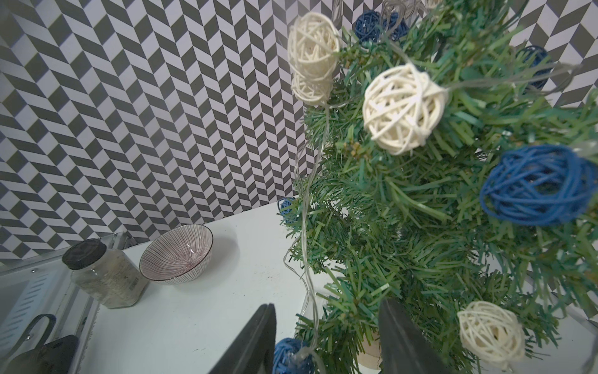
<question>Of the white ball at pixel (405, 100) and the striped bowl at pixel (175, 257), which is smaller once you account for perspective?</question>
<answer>The white ball</answer>
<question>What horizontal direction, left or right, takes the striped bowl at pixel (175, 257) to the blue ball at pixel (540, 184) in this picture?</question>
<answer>Right</answer>
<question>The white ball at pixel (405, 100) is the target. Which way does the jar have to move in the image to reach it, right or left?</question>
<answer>Right</answer>
